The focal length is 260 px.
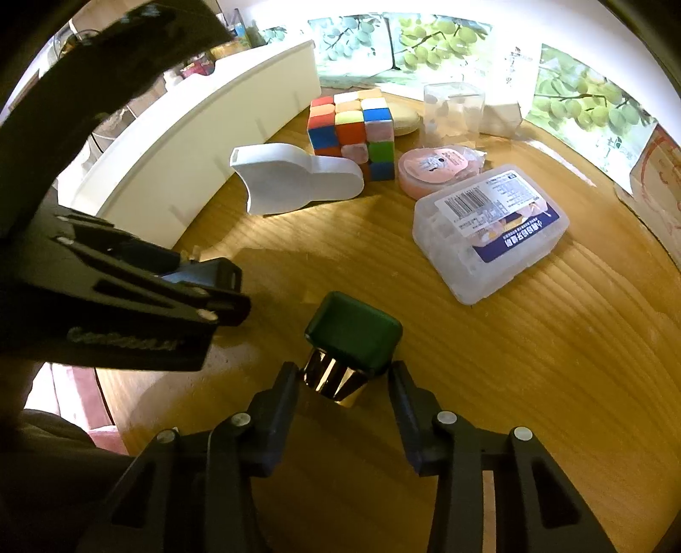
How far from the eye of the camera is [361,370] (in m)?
0.10

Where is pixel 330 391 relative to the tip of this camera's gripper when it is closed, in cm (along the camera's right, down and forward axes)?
(-0.7, 0.2, -2.3)

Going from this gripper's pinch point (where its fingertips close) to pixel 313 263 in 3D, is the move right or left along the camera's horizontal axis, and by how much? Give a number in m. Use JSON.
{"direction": "left", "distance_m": 0.021}

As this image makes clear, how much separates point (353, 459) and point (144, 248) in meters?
0.17

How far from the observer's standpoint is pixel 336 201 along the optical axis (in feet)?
0.61

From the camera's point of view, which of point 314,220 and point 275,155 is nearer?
point 275,155

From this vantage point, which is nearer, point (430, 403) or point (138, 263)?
point (430, 403)

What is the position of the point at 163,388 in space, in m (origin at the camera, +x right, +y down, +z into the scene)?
(-0.137, 0.066, 0.155)

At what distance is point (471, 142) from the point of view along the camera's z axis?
0.18 m

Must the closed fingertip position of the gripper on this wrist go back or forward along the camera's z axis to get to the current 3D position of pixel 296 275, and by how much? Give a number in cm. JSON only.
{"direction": "forward", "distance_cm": 3.8}

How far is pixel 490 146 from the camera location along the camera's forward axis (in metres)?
0.18

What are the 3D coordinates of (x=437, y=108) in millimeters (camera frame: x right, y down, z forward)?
(68, -141, 146)

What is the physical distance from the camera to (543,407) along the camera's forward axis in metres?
0.11

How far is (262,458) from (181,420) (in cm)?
13.1

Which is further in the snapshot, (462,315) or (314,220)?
(314,220)

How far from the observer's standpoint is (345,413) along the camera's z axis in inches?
5.20

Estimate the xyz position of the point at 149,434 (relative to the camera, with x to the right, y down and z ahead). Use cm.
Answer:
(-15.4, 10.6, 14.3)

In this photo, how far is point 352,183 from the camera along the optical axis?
0.547ft

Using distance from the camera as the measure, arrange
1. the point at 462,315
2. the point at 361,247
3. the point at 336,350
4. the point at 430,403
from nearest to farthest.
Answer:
the point at 430,403 → the point at 336,350 → the point at 462,315 → the point at 361,247

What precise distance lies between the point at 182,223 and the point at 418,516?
280mm

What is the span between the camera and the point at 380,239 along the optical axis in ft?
0.55

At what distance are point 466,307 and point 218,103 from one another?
247 mm

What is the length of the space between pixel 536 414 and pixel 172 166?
0.31 meters

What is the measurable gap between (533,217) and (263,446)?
165 mm

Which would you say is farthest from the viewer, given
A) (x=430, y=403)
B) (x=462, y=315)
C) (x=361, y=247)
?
(x=361, y=247)

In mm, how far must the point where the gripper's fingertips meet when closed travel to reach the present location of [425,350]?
44

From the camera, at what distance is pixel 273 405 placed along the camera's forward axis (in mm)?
81
